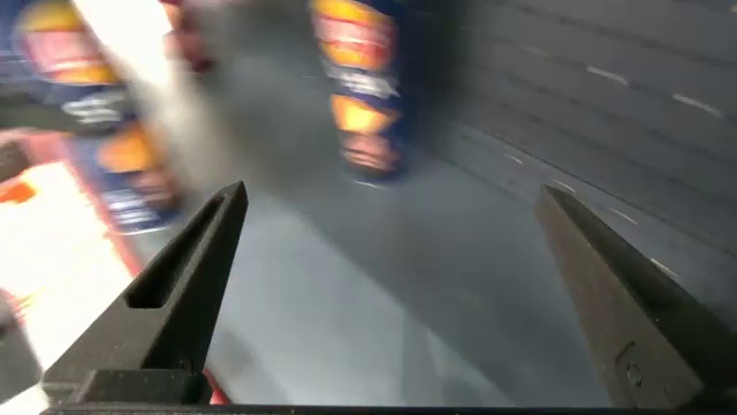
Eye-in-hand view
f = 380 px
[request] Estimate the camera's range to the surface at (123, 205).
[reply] Somewhere near 32 centimeters.
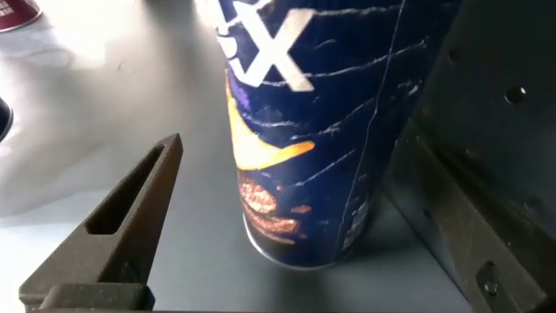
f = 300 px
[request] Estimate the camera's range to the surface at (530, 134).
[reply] Somewhere near 9 centimeters.
